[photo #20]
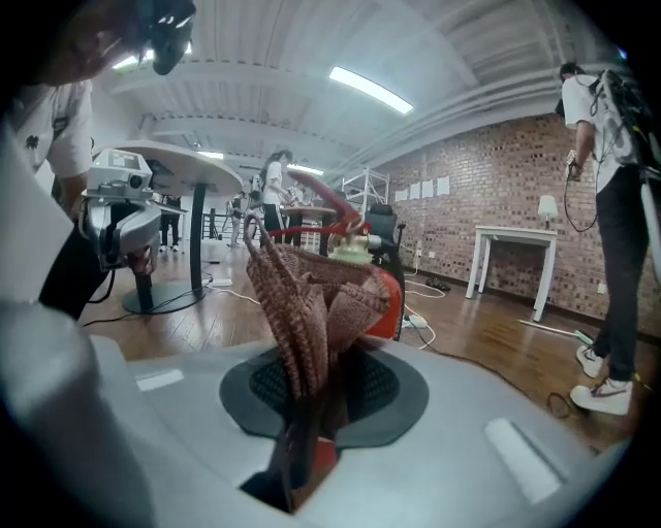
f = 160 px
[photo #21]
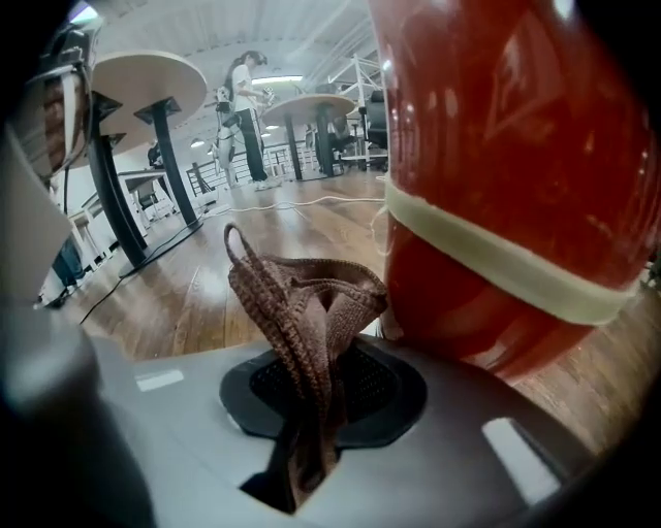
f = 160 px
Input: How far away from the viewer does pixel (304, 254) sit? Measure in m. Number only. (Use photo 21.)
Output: 0.33
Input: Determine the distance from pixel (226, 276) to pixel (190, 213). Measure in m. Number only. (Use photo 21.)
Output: 0.70
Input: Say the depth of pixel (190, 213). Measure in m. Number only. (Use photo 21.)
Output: 0.64
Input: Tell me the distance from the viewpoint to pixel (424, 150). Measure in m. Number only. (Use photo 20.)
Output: 1.96
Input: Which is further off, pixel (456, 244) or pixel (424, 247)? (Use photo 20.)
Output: pixel (424, 247)
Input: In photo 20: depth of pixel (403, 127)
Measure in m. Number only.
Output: 1.85
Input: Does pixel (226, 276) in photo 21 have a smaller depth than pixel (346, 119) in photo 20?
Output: yes
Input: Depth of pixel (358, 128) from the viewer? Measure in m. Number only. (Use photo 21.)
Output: 1.89
